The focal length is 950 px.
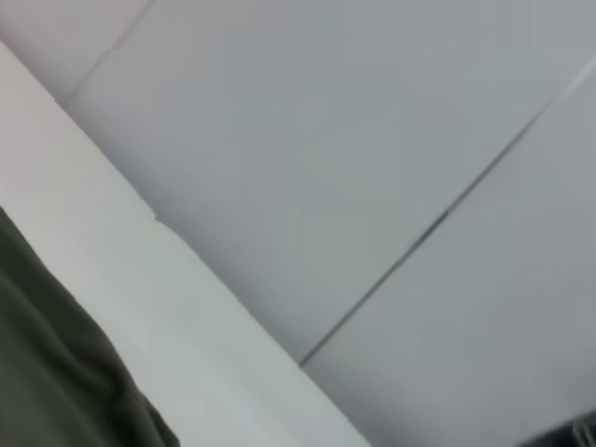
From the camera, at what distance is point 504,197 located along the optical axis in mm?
868

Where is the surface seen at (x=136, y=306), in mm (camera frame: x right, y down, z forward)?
(-118, 60, 688)

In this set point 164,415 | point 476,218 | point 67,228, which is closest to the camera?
point 164,415

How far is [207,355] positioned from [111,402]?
22.1 centimetres

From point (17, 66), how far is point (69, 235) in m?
0.357

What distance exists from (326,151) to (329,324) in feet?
0.549

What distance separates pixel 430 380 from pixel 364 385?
6.2 centimetres

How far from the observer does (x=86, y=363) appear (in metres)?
0.507

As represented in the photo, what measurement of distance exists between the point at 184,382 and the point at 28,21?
55.1 centimetres

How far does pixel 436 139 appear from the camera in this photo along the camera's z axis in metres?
0.891

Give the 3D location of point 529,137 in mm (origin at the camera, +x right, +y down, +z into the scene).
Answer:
(209, -77, 865)

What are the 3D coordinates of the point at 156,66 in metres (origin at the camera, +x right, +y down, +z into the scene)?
(-0.145, -0.161, 0.983)

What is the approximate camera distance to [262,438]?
0.664 metres

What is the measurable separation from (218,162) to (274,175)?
6.1cm

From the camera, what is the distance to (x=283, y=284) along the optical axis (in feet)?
3.035

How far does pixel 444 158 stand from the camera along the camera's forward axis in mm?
887

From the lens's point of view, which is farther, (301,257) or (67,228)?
(301,257)

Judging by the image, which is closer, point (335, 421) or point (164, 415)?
point (164, 415)

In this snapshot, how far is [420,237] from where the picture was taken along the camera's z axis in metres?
0.889

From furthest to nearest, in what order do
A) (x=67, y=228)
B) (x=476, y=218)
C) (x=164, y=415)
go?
1. (x=476, y=218)
2. (x=67, y=228)
3. (x=164, y=415)

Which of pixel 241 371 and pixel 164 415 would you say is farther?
pixel 241 371

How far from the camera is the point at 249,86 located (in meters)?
0.950

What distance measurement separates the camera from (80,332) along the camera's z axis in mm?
520
